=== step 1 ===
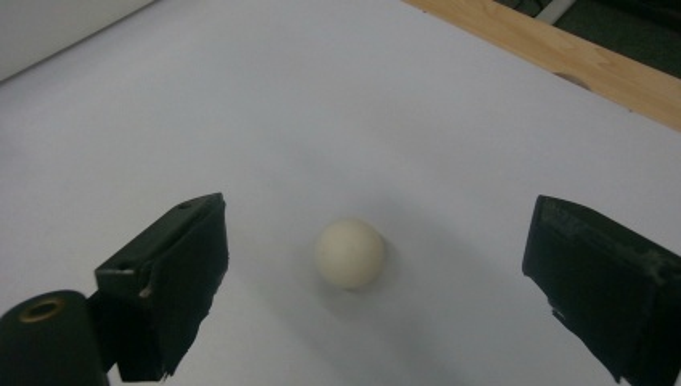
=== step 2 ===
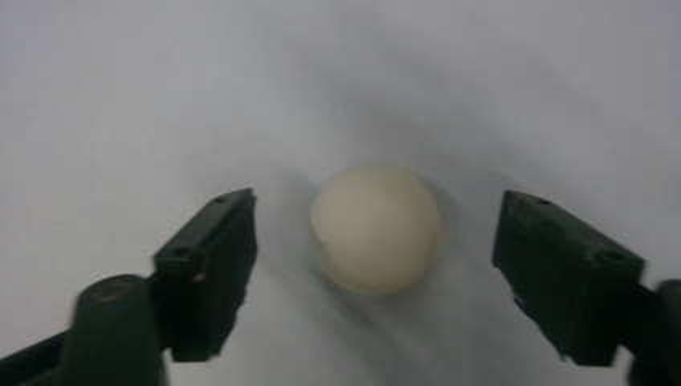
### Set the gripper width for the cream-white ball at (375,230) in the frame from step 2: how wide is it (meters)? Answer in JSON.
{"value_m": 0.036}

